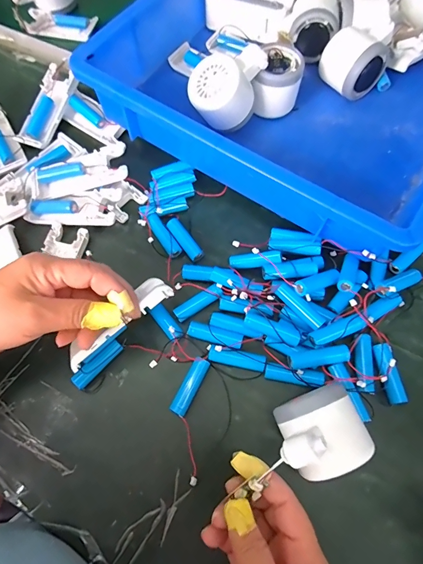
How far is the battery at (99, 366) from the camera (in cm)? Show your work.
Edge pixels: (74, 386), (118, 342)
Actual size: about 5.5 cm
Size in pixels = sqrt((118 - 74)^2 + (386 - 342)^2) = 62 px
Focal length: about 350 px
Depth = focal length * actual size / size in pixels = 350 * 5.5 / 62 = 31.0 cm
